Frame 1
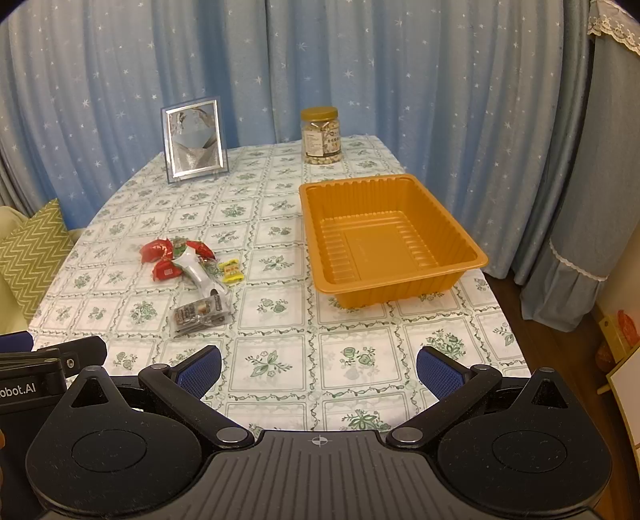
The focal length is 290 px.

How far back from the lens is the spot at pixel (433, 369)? 11.2 cm
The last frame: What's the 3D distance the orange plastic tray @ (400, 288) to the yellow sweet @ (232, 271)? 24.1 cm
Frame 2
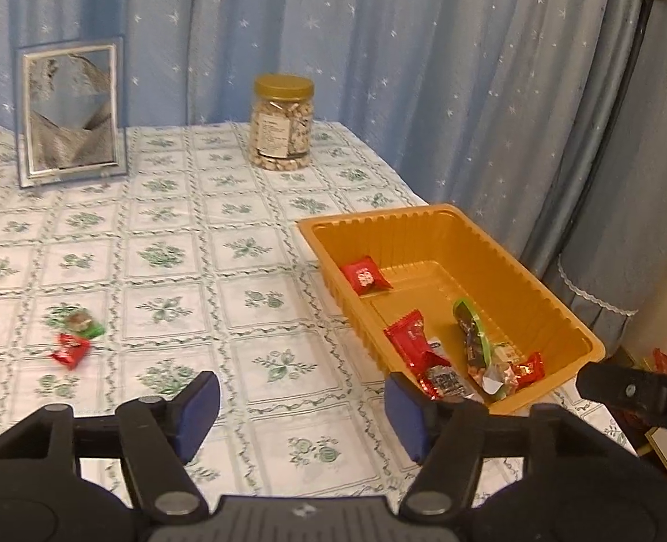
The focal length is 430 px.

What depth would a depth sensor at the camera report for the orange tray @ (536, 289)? 41.4 cm
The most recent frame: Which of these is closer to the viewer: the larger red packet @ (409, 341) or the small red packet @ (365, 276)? the larger red packet
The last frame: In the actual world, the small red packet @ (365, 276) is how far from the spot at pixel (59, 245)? 35.9 cm
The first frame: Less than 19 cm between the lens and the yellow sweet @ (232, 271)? no
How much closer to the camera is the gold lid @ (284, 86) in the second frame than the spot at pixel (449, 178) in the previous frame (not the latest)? 40.7 cm
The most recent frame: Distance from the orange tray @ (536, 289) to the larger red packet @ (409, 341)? 16.5 cm
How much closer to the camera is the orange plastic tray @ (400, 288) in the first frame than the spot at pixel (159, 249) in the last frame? 11.1 cm
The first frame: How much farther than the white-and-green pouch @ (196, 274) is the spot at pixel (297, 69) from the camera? 39.4 cm
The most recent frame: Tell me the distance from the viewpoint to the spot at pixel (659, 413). 13.5 cm
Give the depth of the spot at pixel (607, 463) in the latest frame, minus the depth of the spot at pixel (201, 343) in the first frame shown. -28.8 cm
